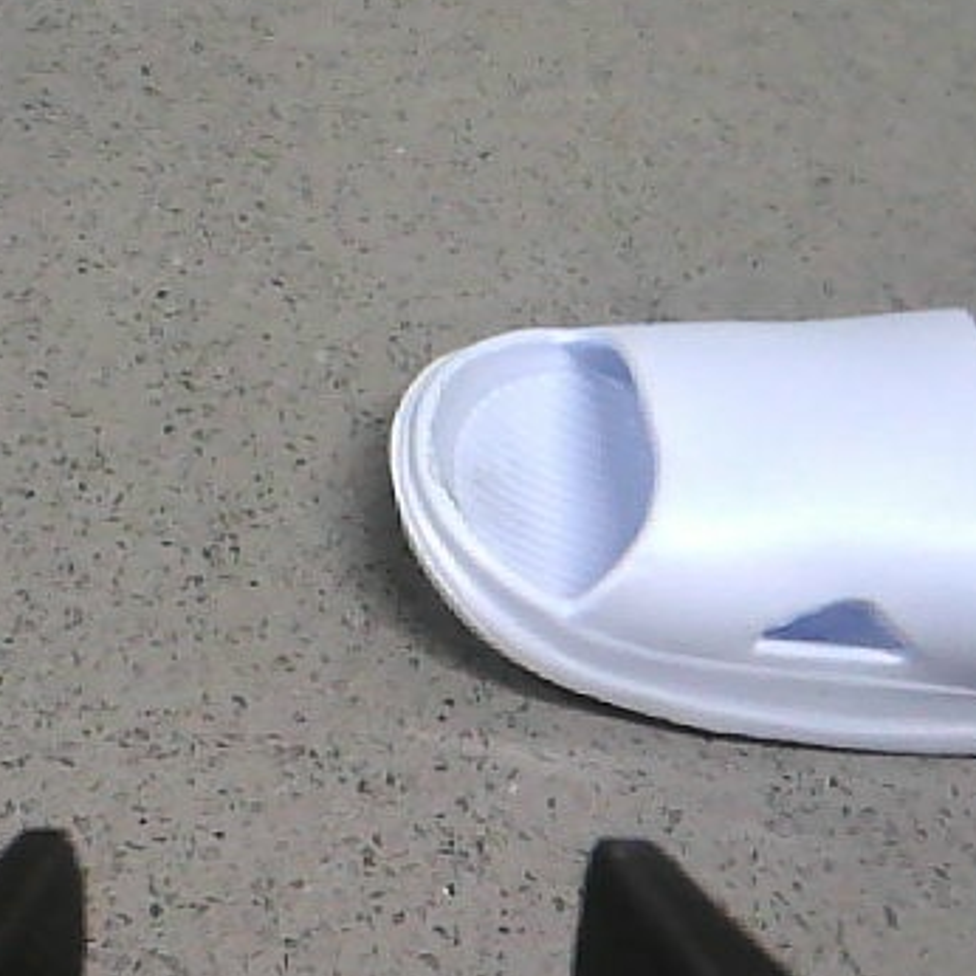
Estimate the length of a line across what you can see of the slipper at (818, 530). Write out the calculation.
Physical size ≈ 9.1 cm
Opposite edges: (811, 739), (827, 322)
Size in the image = √((827 - 811)² + (739 - 322)²) = 417 px
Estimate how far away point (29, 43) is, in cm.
37.7
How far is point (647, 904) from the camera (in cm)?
10.0
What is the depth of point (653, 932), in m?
0.097
